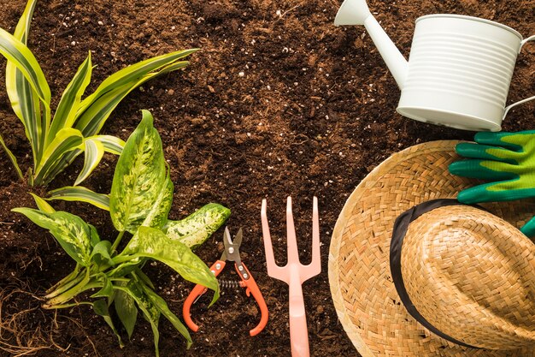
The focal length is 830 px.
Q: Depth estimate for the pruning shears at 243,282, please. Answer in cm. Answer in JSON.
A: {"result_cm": 114.3}
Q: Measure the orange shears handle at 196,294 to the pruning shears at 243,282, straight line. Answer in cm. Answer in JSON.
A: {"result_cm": 6.5}
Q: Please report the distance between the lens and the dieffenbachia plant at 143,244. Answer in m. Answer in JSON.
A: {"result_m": 0.972}
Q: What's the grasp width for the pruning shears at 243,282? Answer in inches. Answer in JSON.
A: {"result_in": 3.4}
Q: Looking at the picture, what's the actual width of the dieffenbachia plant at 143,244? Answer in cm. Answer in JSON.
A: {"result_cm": 26.2}
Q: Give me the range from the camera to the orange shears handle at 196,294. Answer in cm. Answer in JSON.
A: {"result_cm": 113.8}
